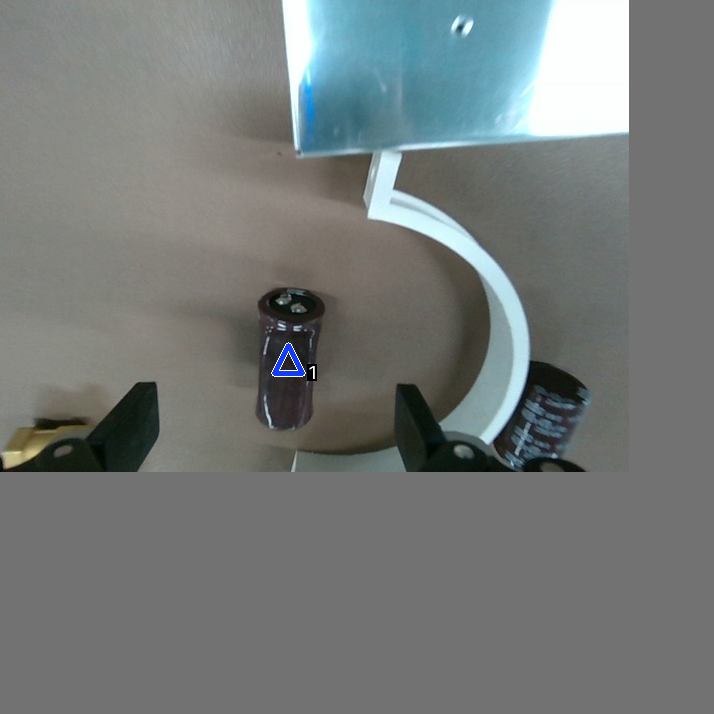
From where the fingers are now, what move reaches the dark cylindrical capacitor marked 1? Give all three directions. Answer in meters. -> right by 0.005 m, up by 0.015 m and forward by 0.013 m
